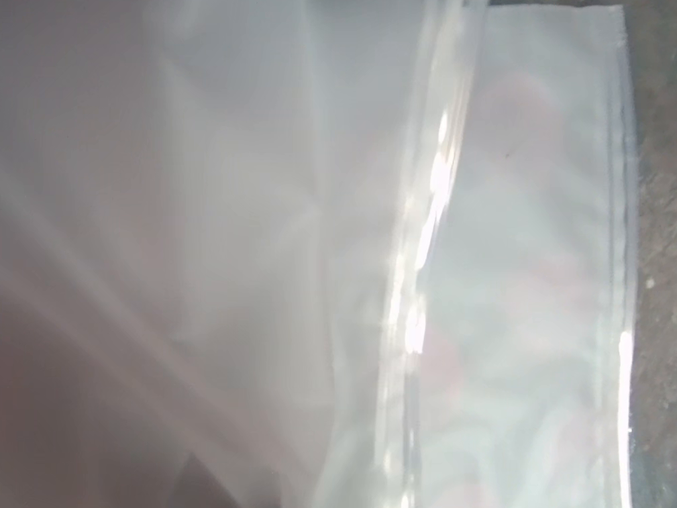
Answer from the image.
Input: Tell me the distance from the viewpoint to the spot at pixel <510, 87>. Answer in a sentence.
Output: In camera coordinates, the spot at pixel <510, 87> has a depth of 10.9 cm.
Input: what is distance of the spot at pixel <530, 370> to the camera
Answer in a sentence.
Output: Relative to the camera, the spot at pixel <530, 370> sits at a depth of 11.6 cm.
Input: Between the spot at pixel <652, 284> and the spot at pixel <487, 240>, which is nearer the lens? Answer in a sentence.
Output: Checking the spot at pixel <487, 240> against the spot at pixel <652, 284>, the one with less depth is the spot at pixel <487, 240>.
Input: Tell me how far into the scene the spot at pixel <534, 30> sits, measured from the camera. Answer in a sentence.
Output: The spot at pixel <534, 30> has a depth from the camera of 11.1 cm.
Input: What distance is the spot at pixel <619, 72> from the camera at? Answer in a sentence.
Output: The z-distance from the camera to the spot at pixel <619, 72> is 12.4 cm.
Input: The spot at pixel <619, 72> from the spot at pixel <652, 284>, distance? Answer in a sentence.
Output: The direct distance between the spot at pixel <619, 72> and the spot at pixel <652, 284> works out to 5.3 cm.
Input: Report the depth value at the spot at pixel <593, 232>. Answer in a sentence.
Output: From the lens, the spot at pixel <593, 232> is about 12.3 cm away.
